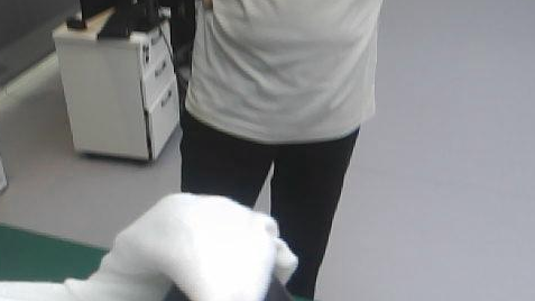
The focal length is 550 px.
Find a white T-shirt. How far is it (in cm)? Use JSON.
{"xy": [285, 63], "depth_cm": 106.5}
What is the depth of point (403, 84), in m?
2.974
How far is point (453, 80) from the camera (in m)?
2.999
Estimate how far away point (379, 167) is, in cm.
232.3
